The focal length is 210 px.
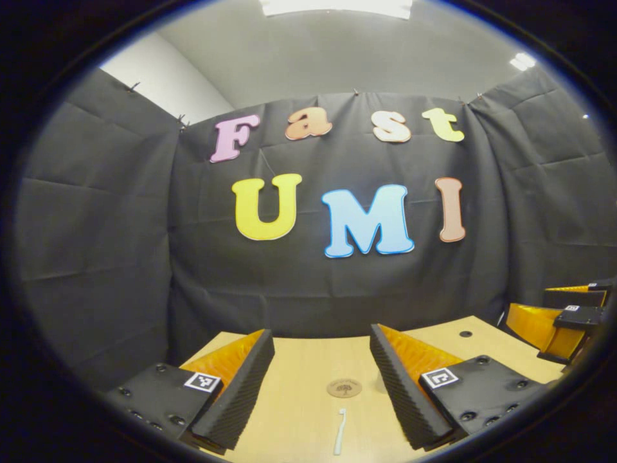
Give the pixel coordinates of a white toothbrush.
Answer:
[340, 430]

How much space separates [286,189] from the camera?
0.663 meters

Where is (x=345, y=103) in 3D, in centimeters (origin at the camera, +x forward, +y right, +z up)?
(65.7, 13.6, 57.4)

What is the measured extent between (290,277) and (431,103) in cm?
102.0

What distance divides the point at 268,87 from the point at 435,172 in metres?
1.417

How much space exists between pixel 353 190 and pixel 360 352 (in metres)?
0.558

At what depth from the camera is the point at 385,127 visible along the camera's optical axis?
2.114 ft

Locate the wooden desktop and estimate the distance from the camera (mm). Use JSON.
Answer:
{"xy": [308, 366], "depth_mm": 393}

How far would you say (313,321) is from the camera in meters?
0.625

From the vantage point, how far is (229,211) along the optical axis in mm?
674

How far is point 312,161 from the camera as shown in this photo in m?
0.662

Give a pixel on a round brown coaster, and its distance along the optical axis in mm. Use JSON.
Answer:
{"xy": [344, 387], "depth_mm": 314}

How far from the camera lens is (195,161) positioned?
701mm

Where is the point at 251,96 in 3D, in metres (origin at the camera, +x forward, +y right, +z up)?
(1.290, -0.482, 1.255)

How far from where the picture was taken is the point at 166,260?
0.700m

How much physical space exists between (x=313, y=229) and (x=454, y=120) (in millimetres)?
844

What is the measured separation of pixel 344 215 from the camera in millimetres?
634
